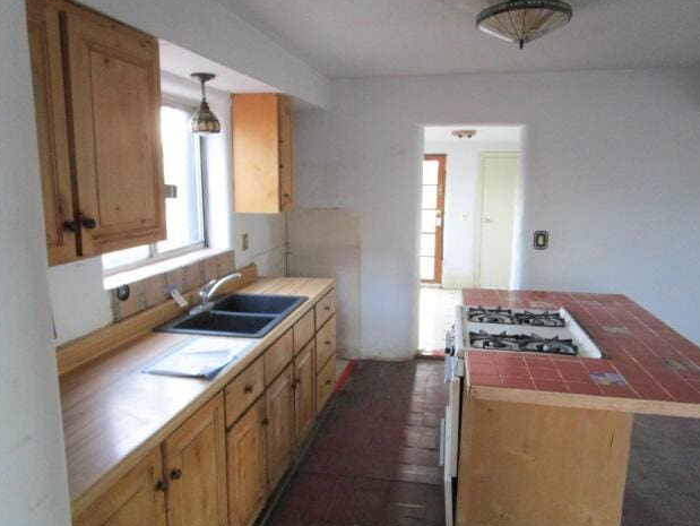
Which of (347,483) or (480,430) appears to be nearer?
(480,430)

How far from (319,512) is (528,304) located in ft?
5.09

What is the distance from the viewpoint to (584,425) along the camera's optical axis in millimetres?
1940

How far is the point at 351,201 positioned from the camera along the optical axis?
417cm

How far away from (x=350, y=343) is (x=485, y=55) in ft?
7.96

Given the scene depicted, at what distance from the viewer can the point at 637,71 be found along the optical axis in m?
3.59

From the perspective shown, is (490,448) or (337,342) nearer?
(490,448)

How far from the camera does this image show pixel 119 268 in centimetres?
242

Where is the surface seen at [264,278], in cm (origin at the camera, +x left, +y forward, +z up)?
(59, 357, -11)

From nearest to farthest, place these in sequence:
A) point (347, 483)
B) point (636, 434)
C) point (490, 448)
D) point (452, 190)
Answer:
point (490, 448) < point (347, 483) < point (636, 434) < point (452, 190)

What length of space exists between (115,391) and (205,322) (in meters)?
0.96

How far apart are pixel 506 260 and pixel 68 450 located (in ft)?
20.6

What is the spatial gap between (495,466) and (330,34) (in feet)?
7.31

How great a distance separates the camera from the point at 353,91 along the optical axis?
4003 millimetres

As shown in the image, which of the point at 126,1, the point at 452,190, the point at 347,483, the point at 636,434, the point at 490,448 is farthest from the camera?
the point at 452,190

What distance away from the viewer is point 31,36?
130cm

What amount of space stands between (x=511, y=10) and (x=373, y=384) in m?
2.67

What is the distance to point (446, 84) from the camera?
3844 millimetres

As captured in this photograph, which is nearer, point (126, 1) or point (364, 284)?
point (126, 1)

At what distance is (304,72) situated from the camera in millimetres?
3417

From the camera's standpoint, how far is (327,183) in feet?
13.7

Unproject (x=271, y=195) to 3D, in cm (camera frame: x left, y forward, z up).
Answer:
(49, 324, 42)

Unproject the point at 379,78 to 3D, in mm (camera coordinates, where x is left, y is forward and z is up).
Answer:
(-224, 3940, 1402)
